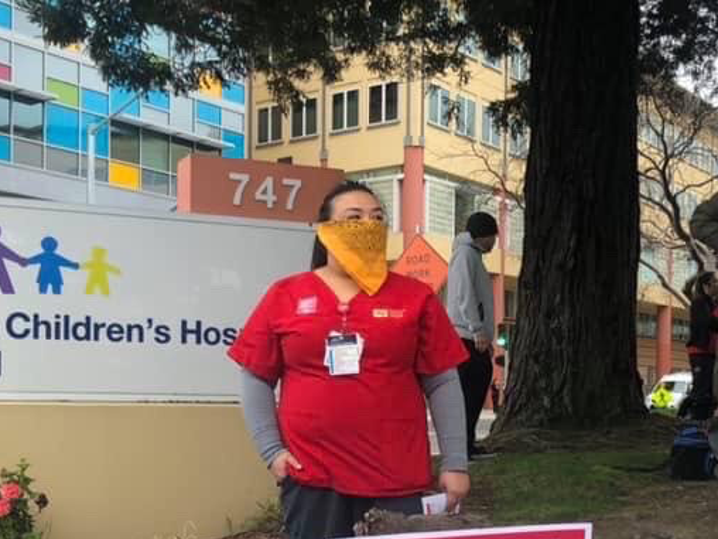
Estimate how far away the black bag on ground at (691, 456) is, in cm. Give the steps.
Opposite edges: (691, 424), (691, 480)
True size ≈ 33.6 cm
Apparent size = 480 - 424 = 56 px
Focal length ≈ 1090 px
Distance from the camera = focal length * true size / apparent size = 1090 * 33.6 / 56 = 654.0 cm
